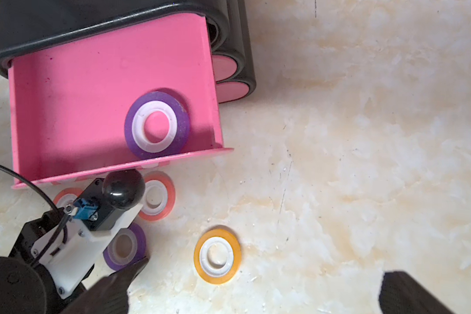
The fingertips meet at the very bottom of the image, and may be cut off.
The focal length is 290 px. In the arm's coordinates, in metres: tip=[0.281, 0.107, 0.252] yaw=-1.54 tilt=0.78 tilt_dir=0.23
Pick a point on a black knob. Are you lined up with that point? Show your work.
Black knob: at (124, 186)
Going straight down, the gripper lands at: (292, 249)
Error right in the picture: about -0.117 m
Error up in the picture: about 0.047 m
Picture right, in the arm's axes = (cos(yaw), sin(yaw)) = (cos(-1.54), sin(-1.54)) = (0.031, -1.000)
Picture up, in the arm's axes = (-sin(yaw), cos(yaw)) = (1.000, 0.031)
Move = error right * picture right + error up * picture up = -0.117 * (0.031, -1.000) + 0.047 * (1.000, 0.031) = (0.043, 0.118) m
New position = tip + move = (0.281, 0.107) + (0.043, 0.118) = (0.324, 0.225) m
Distance to move = sqrt(0.043^2 + 0.118^2) = 0.126 m
Lined up (within 0.02 m)? 0.126 >= 0.02, so no
